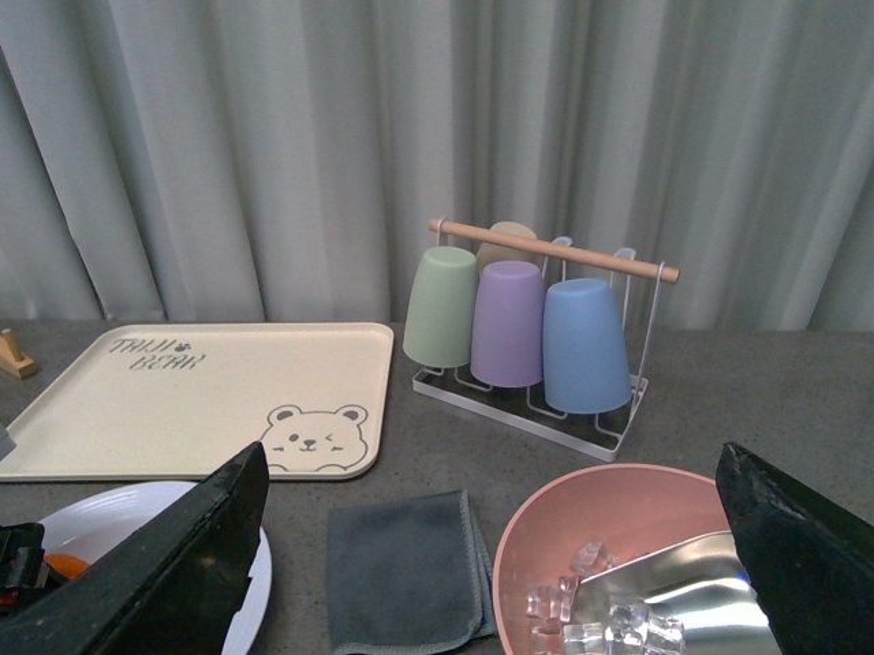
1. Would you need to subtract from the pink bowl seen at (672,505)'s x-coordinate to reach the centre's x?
yes
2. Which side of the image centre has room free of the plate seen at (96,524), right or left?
right
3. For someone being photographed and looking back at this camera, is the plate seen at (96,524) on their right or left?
right
